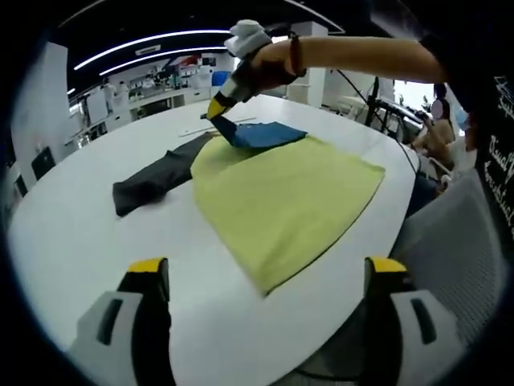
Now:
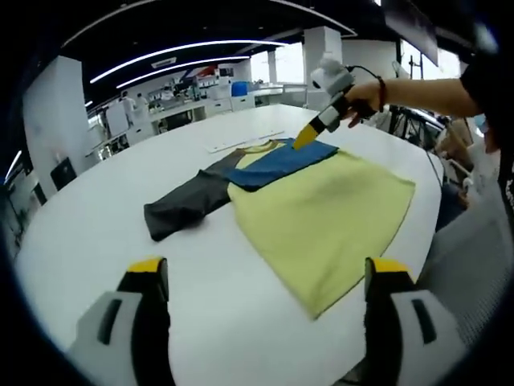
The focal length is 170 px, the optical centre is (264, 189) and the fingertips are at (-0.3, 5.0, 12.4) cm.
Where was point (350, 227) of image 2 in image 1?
[309, 206]
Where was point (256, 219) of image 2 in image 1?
[212, 194]
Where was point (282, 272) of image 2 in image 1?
[232, 245]
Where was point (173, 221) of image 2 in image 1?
[137, 197]
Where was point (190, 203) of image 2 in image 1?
[154, 179]
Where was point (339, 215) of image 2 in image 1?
[298, 193]
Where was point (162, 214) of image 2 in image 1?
[128, 190]
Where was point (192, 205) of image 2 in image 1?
[155, 180]
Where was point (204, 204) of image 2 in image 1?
[166, 180]
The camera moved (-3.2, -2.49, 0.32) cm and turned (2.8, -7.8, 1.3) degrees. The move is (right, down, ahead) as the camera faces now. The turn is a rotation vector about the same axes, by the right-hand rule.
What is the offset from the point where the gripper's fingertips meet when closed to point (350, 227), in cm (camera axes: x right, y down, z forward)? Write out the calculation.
Same point in image 1: (309, 206)
Lens distortion: too large to triangulate
Depth by eye ≈ 23.5 cm
Right of the camera ≈ 13.4 cm
Down from the camera ≈ 5.9 cm
From the fingertips = (right, down, depth) − fingertips = (13.4, 5.9, 23.5) − (-0.3, 5.0, 12.4) = (13.7, 0.9, 11.1) cm
Between the fingers? no
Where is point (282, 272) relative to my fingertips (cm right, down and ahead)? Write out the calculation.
Same point in image 1: (232, 245)
Lens distortion: too large to triangulate
Depth by eye ≈ 19.1 cm
Right of the camera ≈ 2.2 cm
Down from the camera ≈ 10.2 cm
From the fingertips = (right, down, depth) − fingertips = (2.2, 10.2, 19.1) − (-0.3, 5.0, 12.4) = (2.5, 5.2, 6.7) cm
Between the fingers? no
